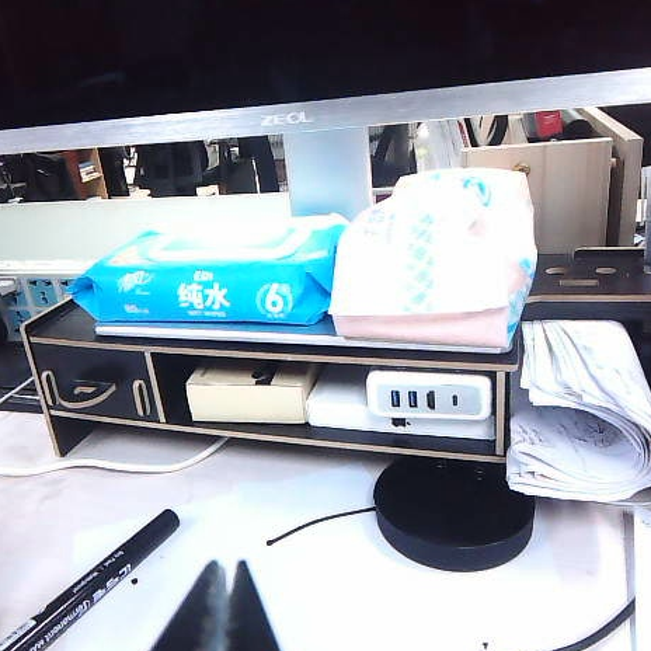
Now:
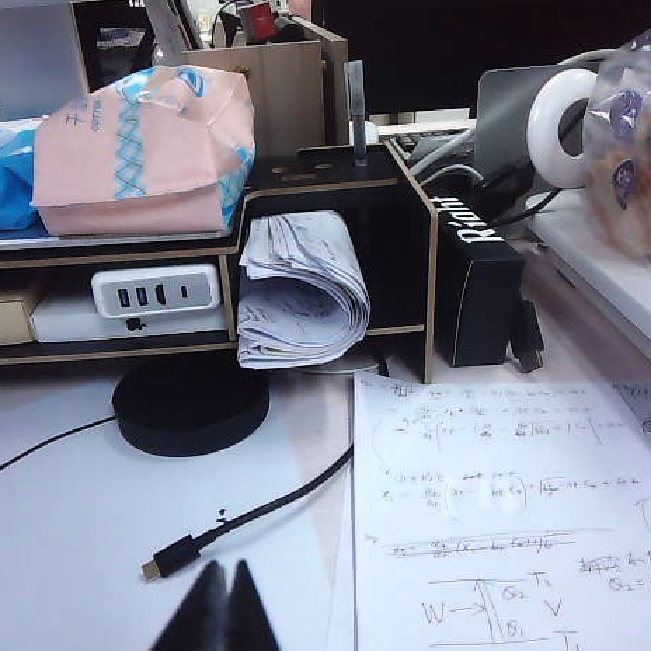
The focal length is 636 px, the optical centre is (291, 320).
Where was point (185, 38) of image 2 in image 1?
[464, 133]
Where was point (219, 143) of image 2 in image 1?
[508, 260]
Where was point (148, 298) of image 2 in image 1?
[418, 401]
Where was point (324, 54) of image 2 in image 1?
[615, 151]
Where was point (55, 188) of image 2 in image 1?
[351, 298]
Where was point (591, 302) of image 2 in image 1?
out of view
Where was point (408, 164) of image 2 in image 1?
out of view
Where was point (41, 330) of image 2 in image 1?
[313, 414]
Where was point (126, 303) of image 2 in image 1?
[397, 404]
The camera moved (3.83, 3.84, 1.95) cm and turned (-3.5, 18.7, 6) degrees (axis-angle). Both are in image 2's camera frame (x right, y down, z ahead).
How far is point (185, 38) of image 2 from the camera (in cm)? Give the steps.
Same point in image 1: (464, 133)
Lens distortion: small
Corrected for the turn = (464, 133) rotated by (3.5, -18.7, -6) degrees = (232, 90)
Disparity in y = 90 − 38 = 52 px
Pixels from centre = 90 − 320 = -230 px
Depth = (focal length × move down − pixels from centre × move ahead) / disparity = (636 × 3.84 − (-230) × 1.95) / 52 = (2442.24 − (-448.5)) / 52 = 2890.74 / 52 = 55.6 cm
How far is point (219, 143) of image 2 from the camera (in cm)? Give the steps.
Same point in image 1: (508, 260)
Lens distortion: small
Corrected for the turn = (508, 260) rotated by (3.5, -18.7, -6) degrees = (285, 214)
Disparity in y = 214 − 143 = 71 px
Pixels from centre = 214 − 320 = -106 px
Depth = (focal length × move down − pixels from centre × move ahead) / disparity = (636 × 3.84 − (-106) × 1.95) / 71 = (2442.24 − (-206.7)) / 71 = 2648.94 / 71 = 37.3 cm
